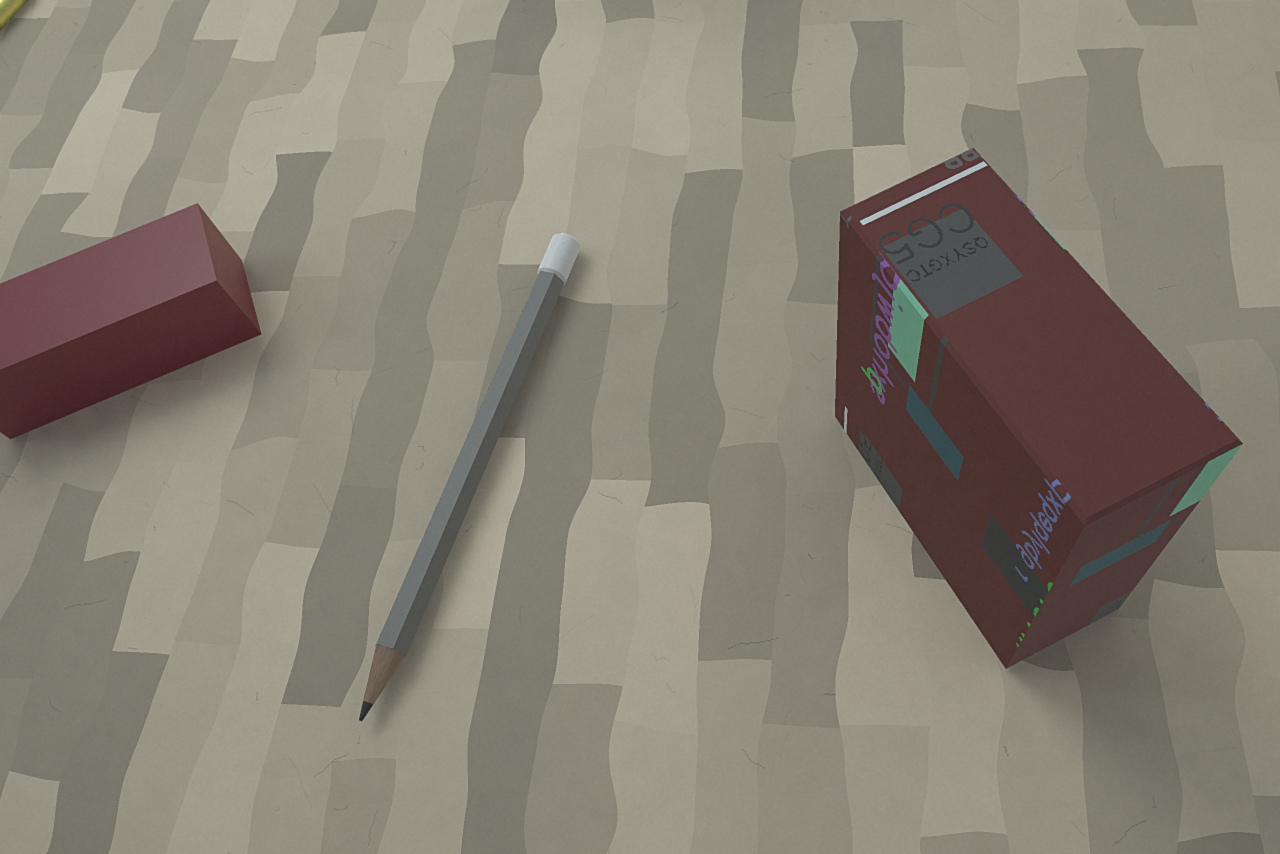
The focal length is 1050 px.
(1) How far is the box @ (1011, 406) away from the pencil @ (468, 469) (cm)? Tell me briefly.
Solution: The distance is about 14.0 centimetres.
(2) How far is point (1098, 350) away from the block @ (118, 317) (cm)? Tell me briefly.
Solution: The distance is about 24.0 centimetres.
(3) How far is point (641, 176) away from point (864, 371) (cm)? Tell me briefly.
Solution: The distance is about 11.7 centimetres.
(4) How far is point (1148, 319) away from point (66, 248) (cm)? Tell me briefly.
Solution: The distance is about 31.8 centimetres.
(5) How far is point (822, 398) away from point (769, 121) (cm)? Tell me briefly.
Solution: The distance is about 9.7 centimetres.
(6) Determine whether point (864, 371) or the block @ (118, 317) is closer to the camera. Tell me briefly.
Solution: The nearer one is point (864, 371).
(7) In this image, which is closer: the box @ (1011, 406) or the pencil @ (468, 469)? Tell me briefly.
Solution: That's the box.
